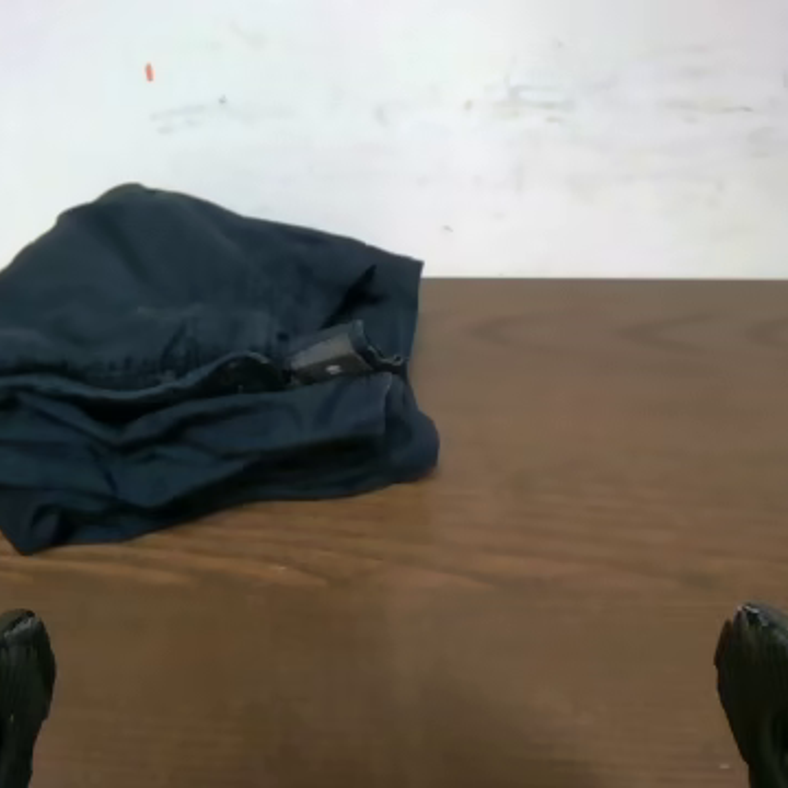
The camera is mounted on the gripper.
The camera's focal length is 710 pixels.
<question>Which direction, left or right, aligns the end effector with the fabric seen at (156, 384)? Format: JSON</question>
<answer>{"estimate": "left"}</answer>
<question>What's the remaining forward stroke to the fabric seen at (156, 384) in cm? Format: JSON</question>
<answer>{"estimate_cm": 21.5}</answer>
